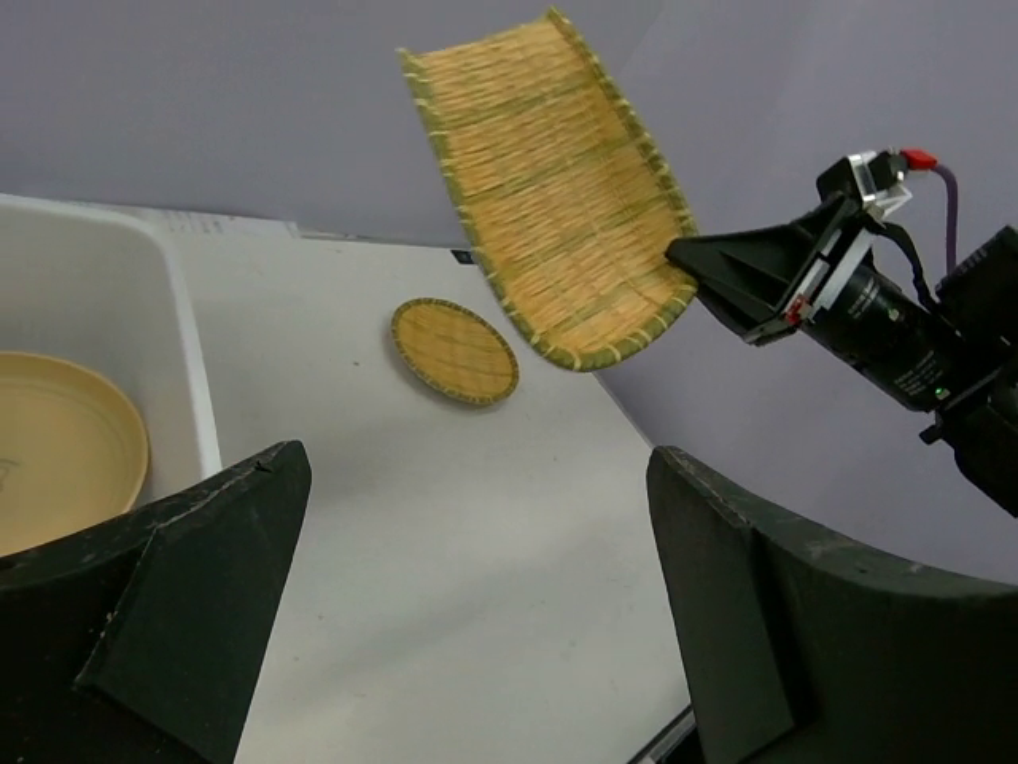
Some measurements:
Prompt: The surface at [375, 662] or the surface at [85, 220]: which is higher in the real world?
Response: The surface at [85, 220]

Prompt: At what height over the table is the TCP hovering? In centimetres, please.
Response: Roughly 38.1 centimeters

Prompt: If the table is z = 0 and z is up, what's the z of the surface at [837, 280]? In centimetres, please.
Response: Roughly 40.0 centimeters

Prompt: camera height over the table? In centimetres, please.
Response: Roughly 48.3 centimeters

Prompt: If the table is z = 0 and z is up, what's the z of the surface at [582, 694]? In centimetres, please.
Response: Roughly 0.0 centimeters

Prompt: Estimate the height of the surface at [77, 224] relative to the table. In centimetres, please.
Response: Roughly 16.1 centimeters

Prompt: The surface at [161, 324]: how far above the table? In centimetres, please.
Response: Roughly 13.3 centimeters

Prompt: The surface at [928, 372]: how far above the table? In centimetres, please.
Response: Roughly 38.8 centimeters

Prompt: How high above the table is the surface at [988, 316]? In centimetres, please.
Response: Roughly 43.4 centimeters

